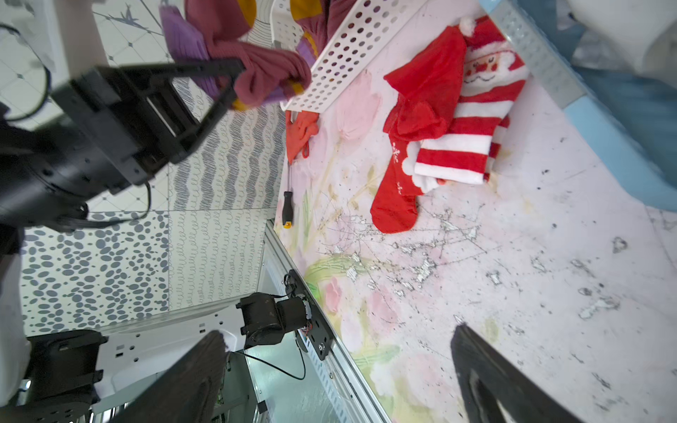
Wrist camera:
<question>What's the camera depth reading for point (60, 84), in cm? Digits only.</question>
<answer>13.6</answer>
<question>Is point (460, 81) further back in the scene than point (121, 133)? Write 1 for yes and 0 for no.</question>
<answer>1</answer>
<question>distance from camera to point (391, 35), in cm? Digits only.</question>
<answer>31.9</answer>
